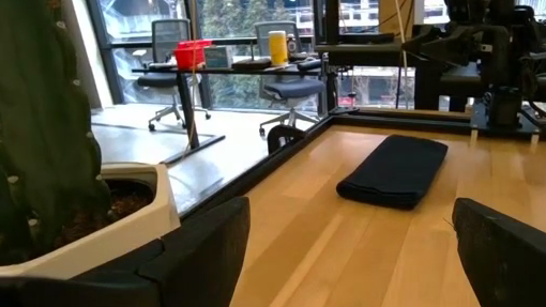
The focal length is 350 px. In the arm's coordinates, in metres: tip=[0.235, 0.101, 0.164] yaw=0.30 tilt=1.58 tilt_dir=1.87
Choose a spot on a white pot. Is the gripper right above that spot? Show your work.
White pot: pixel (151, 223)
Going straight down, the gripper lands: below the image
Error right in the image ≈ -0.111 m
Error up in the image ≈ 0.075 m
Image right, in the arm's axes = (cos(yaw), sin(yaw)) = (cos(0.30), sin(0.30)) = (0.955, 0.296)
Image up, in the arm's axes = (-sin(yaw), cos(yaw)) = (-0.296, 0.955)
Move = error right × image right + error up × image up = -0.111 × (0.955, 0.296) + 0.075 × (-0.296, 0.955) = (-0.128, 0.039) m
Goal = tip + move = (0.235, 0.101) + (-0.128, 0.039) = (0.107, 0.140) m
Distance to move = √((-0.128)² + 0.039²) = 0.134 m
Lined up (within 0.02 m)? 0.134 ≥ 0.02, so no
